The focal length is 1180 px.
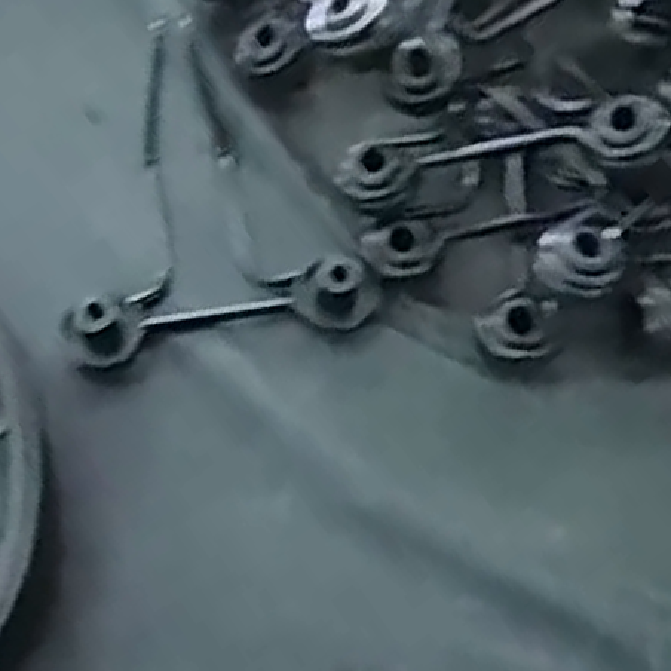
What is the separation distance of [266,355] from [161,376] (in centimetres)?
5.5

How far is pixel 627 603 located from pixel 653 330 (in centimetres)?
13.3

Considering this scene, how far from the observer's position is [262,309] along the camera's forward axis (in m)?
0.607

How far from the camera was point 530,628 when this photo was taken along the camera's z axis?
1.820 feet

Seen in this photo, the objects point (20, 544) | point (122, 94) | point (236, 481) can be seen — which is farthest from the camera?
point (122, 94)

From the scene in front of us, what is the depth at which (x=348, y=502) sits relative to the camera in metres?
0.579

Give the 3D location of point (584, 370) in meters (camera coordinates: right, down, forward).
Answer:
(0.126, 0.018, 0.601)

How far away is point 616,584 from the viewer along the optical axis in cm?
56.5

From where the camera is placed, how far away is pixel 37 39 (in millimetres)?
670

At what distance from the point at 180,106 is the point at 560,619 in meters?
0.328

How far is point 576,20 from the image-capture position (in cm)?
60.0

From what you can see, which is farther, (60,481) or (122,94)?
(122,94)

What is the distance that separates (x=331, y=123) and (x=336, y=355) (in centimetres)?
14.1

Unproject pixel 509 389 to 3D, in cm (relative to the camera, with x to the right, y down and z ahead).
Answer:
(8.7, 2.7, 59.4)

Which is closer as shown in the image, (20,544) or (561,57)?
(20,544)

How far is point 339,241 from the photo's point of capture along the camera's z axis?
624mm

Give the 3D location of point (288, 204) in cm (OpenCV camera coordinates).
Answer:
(-2.5, -7.0, 63.0)

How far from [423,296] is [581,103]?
12.4 cm

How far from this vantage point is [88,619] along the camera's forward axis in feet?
1.834

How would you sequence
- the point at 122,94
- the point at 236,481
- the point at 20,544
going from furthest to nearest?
the point at 122,94
the point at 236,481
the point at 20,544

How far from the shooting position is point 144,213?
2.059ft

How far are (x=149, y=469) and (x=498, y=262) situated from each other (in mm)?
210
